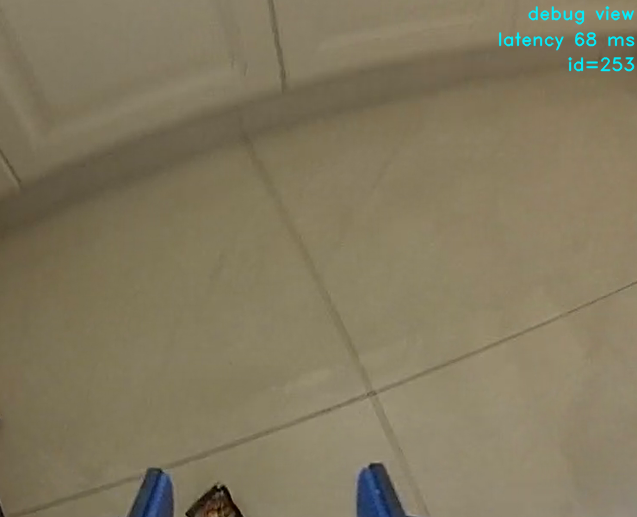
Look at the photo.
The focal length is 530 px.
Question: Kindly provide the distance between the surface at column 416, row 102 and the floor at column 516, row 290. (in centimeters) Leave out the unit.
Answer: 39.0

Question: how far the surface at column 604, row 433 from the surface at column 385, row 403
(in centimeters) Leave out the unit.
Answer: 25.4

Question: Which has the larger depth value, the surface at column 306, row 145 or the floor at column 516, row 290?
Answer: surface at column 306, row 145

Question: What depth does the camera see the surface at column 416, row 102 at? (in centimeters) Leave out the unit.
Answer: 86.3

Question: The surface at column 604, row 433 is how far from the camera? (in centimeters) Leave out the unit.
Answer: 50.2

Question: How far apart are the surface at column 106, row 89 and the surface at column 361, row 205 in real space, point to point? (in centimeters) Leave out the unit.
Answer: 38.7

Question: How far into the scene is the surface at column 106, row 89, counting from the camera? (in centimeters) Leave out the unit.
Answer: 67.1

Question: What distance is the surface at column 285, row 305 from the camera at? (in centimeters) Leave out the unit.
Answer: 62.9

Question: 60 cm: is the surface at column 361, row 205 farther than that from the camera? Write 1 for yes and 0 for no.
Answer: 1

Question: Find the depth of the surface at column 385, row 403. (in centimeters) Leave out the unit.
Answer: 54.4

